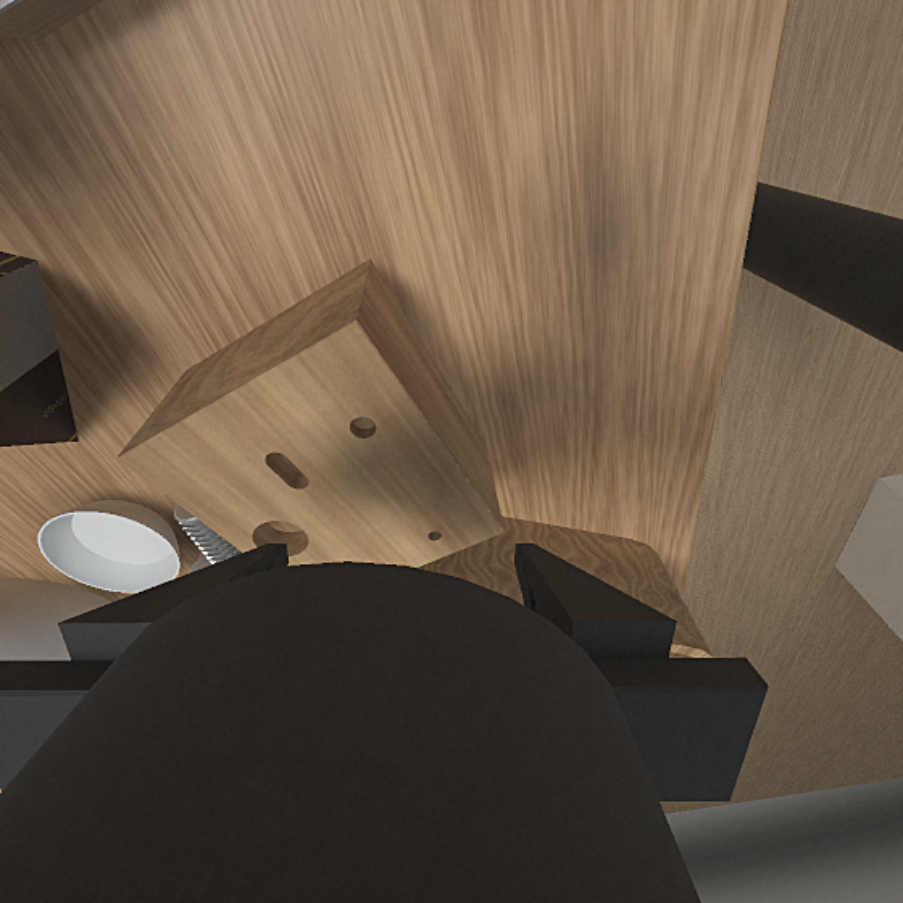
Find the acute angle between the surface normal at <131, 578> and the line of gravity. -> 64 degrees
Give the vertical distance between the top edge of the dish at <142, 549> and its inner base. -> 13 millimetres
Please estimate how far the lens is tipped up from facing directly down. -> 38 degrees
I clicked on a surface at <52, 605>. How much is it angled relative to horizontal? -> 72 degrees
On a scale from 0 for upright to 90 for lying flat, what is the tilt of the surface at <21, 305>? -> 0 degrees
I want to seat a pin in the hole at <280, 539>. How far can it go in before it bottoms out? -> 12 millimetres
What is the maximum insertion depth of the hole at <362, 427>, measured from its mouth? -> 5 millimetres
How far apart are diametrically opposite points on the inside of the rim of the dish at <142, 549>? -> 58 millimetres
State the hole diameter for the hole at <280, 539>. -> 20 millimetres
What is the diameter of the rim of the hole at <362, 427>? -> 8 millimetres
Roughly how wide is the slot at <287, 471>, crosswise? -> 7 millimetres
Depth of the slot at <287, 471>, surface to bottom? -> 8 millimetres
